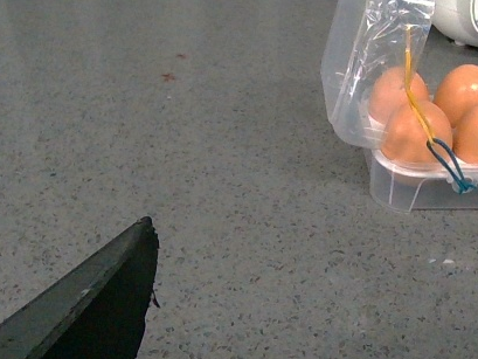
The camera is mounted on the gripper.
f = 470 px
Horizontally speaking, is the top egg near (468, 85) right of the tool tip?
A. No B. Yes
B.
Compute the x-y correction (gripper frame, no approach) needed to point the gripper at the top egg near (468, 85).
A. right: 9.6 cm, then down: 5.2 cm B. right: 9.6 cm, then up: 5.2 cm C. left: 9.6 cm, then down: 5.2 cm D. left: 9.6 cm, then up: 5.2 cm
A.
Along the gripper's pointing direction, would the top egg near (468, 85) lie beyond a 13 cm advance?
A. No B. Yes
B.
